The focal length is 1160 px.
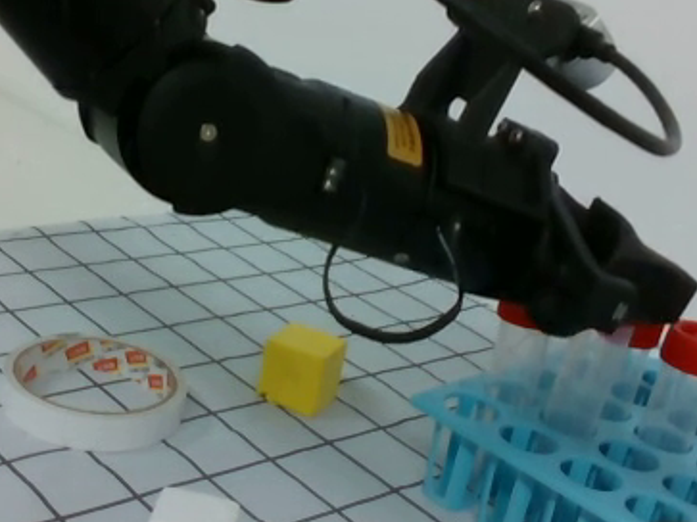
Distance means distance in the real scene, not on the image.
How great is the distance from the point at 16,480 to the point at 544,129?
437 mm

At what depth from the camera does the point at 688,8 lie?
70.8 cm

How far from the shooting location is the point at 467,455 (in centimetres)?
54.7

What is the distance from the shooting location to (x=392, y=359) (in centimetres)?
71.0

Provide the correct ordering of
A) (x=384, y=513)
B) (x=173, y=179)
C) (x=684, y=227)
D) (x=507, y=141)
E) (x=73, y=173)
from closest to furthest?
(x=173, y=179) → (x=507, y=141) → (x=384, y=513) → (x=684, y=227) → (x=73, y=173)

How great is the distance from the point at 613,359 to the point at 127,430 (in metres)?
0.23

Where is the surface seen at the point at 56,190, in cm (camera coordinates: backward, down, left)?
(-96.8, -6.0, 24.7)

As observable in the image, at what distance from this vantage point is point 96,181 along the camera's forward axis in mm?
1021

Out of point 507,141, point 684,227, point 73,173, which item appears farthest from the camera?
point 73,173

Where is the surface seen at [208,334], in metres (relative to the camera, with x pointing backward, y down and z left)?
(-0.684, 0.044, 0.083)

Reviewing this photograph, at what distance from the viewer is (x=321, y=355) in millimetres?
609

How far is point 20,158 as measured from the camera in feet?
3.38

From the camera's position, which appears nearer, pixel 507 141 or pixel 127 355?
pixel 507 141

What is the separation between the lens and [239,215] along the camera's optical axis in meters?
0.90

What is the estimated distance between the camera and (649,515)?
19.98 inches

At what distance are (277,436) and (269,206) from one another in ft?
0.67

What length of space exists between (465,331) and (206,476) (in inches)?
11.29

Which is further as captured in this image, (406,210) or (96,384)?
(96,384)

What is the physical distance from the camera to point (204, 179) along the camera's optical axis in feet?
1.32

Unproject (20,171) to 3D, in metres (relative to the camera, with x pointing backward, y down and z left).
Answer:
(-0.997, -0.079, 0.287)

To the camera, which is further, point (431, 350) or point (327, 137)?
point (431, 350)

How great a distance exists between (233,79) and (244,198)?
1.70 inches

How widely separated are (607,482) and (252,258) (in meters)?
0.36
